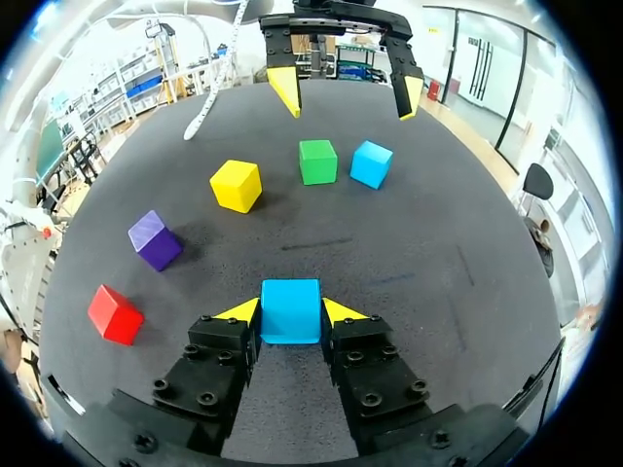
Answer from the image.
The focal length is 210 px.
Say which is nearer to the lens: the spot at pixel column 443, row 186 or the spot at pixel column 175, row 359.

The spot at pixel column 175, row 359

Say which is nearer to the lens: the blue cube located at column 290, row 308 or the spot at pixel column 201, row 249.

The blue cube located at column 290, row 308

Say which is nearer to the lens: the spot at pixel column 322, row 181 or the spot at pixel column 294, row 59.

The spot at pixel column 294, row 59

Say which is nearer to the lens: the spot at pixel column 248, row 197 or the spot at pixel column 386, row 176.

The spot at pixel column 248, row 197

